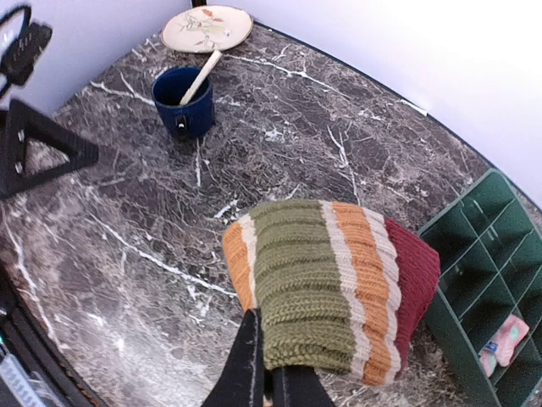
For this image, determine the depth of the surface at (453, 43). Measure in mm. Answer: 366 millimeters
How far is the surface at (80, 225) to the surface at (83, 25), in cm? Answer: 40.9 centimeters
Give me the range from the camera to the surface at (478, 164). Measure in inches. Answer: 17.6 inches
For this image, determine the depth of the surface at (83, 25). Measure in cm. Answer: 43.6 centimeters
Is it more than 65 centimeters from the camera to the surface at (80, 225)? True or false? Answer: false
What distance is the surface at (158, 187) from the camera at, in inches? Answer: 16.0 inches
